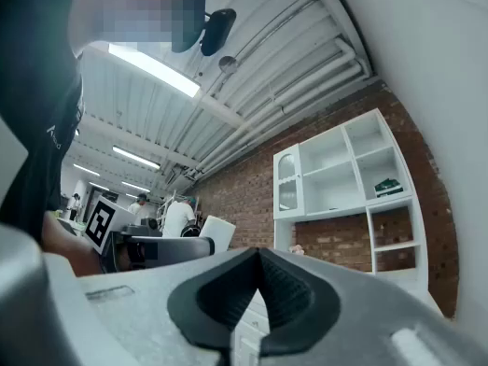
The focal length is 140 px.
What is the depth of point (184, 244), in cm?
13.8
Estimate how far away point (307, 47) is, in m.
1.27
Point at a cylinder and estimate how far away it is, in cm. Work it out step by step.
Position in the image: (218, 235)
Opposite edges: (201, 229), (231, 241)
Size in the image = sqrt((231 - 201)^2 + (241 - 229)^2) = 32 px
Actual size: about 4.0 cm
Depth = focal length * actual size / size in the image = 140 * 4.0 / 32 = 17.5 cm
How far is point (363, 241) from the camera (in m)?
0.88
